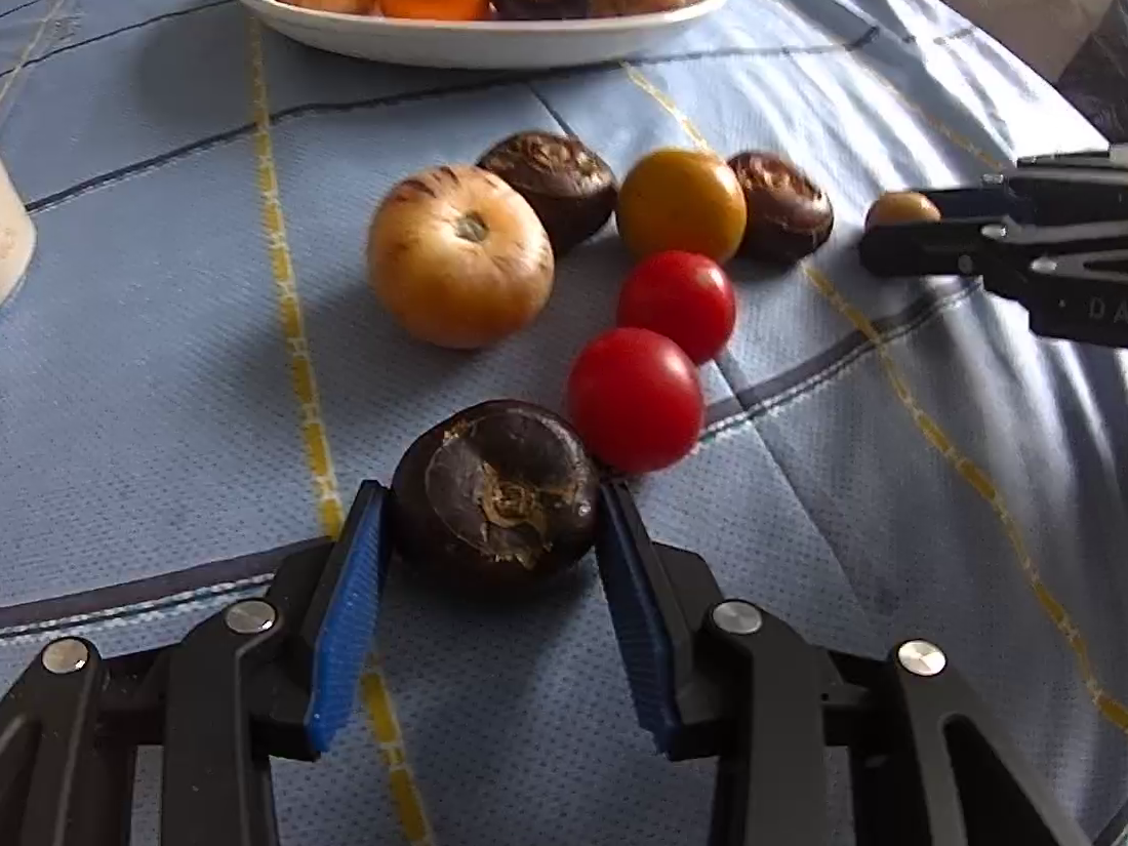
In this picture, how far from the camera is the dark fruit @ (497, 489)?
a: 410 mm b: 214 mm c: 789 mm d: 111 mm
d
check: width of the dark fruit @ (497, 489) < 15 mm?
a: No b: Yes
a
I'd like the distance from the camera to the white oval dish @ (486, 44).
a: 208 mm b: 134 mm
a
